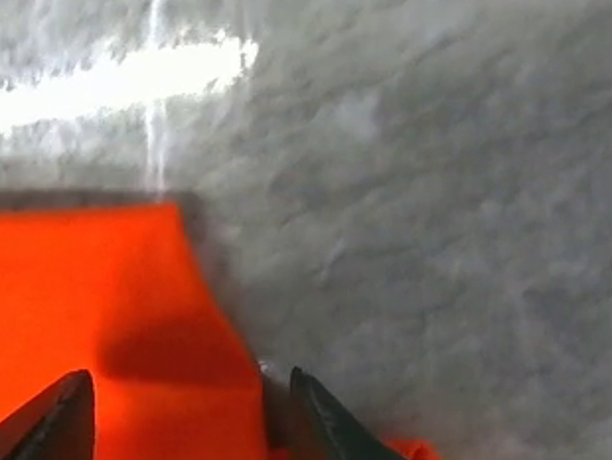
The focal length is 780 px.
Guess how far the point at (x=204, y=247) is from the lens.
14.4 centimetres
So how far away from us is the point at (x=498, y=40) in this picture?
12.7 centimetres
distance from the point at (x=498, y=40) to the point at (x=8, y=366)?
10.9 centimetres
